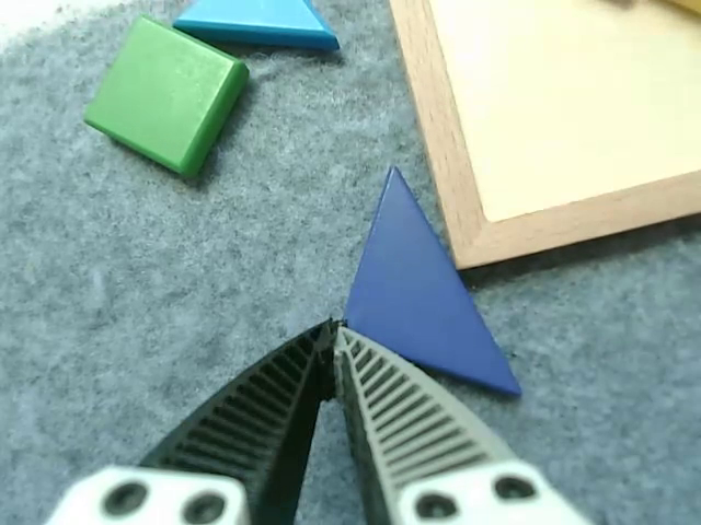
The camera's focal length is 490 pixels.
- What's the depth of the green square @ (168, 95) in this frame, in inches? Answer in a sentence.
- The z-distance from the camera to the green square @ (168, 95) is 5.4 inches.
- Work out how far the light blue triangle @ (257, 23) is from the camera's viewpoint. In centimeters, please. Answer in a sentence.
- The light blue triangle @ (257, 23) appears at a camera distance of 13.5 centimeters.
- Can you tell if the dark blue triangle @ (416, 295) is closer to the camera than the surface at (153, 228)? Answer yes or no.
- Yes.
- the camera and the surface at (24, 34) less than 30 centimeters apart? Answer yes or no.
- Yes.
